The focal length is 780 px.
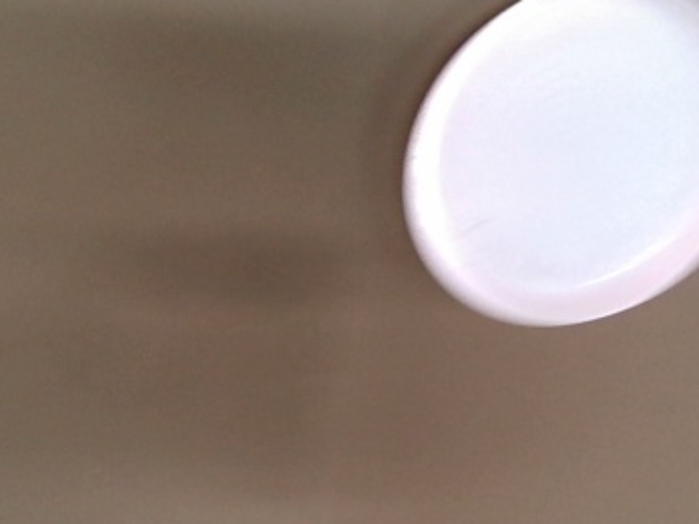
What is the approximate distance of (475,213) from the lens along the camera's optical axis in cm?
43.5

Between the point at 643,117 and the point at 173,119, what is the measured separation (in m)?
0.245

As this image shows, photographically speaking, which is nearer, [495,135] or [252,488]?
[495,135]

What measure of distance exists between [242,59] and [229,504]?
283mm

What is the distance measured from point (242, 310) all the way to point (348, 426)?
0.106 m

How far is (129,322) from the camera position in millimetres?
439

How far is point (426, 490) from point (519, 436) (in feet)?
0.235

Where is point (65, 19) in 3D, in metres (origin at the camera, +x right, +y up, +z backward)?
(-0.134, 0.114, -0.373)

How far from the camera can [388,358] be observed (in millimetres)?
469

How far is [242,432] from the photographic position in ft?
1.569

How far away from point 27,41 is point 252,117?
11.2cm

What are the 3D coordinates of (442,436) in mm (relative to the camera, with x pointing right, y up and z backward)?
(60, -113, -498)

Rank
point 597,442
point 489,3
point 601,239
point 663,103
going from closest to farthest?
point 489,3, point 663,103, point 601,239, point 597,442

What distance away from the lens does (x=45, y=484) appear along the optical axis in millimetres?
478

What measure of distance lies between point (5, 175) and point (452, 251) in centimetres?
24.1

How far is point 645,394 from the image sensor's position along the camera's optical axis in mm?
502

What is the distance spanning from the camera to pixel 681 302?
476mm

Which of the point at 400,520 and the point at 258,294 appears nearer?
the point at 258,294

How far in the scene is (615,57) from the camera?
40.9cm

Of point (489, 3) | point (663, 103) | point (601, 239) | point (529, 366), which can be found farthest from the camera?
point (529, 366)

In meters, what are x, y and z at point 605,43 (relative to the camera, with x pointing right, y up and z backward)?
(0.127, 0.108, -0.405)

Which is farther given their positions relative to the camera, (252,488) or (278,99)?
(252,488)

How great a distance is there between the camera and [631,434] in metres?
0.515
